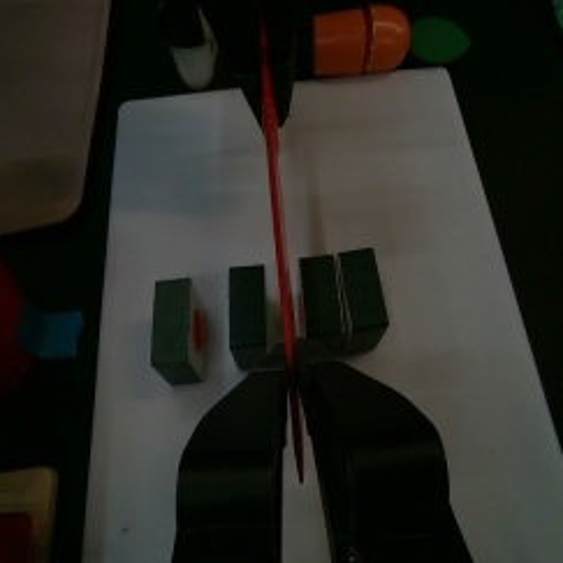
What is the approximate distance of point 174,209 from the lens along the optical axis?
260 millimetres

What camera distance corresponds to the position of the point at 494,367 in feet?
0.707

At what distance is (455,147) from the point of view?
0.270 metres

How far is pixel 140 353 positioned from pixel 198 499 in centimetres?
17.2

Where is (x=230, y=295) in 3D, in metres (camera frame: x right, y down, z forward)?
(-0.028, 0.006, 0.194)

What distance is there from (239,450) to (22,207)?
27.7 cm

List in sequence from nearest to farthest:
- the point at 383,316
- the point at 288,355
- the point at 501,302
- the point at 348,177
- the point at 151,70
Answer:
the point at 288,355, the point at 383,316, the point at 501,302, the point at 348,177, the point at 151,70

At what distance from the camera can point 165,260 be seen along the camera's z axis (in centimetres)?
24.6

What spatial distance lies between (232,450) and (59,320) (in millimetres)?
212

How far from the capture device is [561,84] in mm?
287

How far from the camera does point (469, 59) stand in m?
0.300

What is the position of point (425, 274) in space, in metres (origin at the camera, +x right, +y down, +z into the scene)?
(0.096, -0.003, 0.237)

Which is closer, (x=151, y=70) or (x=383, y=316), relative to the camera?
(x=383, y=316)

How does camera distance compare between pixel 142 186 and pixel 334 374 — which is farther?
pixel 142 186

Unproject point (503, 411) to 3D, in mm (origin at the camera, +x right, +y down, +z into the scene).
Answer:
(132, 58, 207)

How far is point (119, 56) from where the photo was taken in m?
0.314

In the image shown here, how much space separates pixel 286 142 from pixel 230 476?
0.767 feet

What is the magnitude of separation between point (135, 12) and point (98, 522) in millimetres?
319

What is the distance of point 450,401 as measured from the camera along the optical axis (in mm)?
209

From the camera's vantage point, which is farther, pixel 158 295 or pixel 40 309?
pixel 40 309

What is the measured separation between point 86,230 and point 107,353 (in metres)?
0.075

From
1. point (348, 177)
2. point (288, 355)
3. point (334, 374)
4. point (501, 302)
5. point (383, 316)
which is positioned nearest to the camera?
point (334, 374)

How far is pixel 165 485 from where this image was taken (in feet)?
0.653
